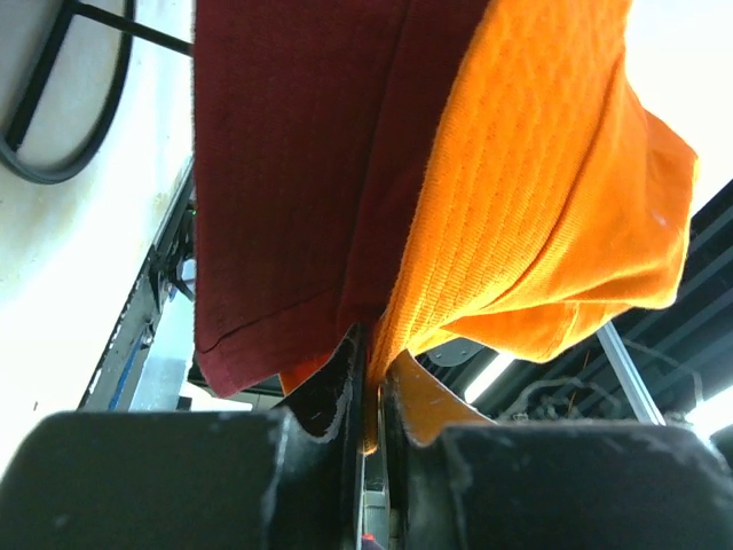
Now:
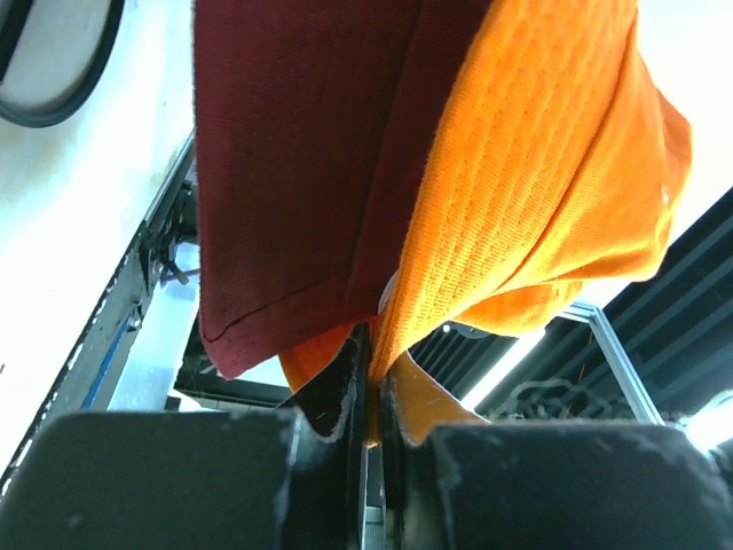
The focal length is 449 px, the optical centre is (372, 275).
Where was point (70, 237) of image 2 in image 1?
[88, 280]
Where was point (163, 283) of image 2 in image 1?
[171, 299]
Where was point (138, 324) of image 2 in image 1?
[150, 341]
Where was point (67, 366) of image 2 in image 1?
[88, 390]
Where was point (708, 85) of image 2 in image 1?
[698, 84]
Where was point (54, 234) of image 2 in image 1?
[75, 281]
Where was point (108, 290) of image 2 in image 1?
[122, 316]
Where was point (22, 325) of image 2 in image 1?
[51, 364]
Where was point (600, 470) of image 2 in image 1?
on the gripper
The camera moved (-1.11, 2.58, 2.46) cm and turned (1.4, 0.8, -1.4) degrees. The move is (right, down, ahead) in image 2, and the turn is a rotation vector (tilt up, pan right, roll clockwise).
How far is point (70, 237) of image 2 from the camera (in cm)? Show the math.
Match in image 1: (88, 280)
Lens distortion: small
Without the rotation = (88, 280) rotated by (-1.4, -0.8, 1.4) degrees = (79, 284)
Shift in y = 284 - 237 = 47 px
Pixels from centre = 284 - 275 = 9 px
Depth = (focal length × move down - pixels from centre × move ahead) / shift = (449 × 2.58 - 9 × 2.46) / 47 = (1158.42 - 22.14) / 47 = 1136.28 / 47 = 24.2 cm
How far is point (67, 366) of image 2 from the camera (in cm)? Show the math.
Match in image 1: (88, 390)
Lens distortion: small
Without the rotation = (88, 390) rotated by (-1.4, -0.8, 1.4) degrees = (74, 396)
Shift in y = 396 - 366 = 30 px
Pixels from centre = 396 - 275 = 121 px
Depth = (focal length × move down - pixels from centre × move ahead) / shift = (449 × 2.58 - 121 × 2.46) / 30 = (1158.42 - 297.66) / 30 = 860.76 / 30 = 28.7 cm
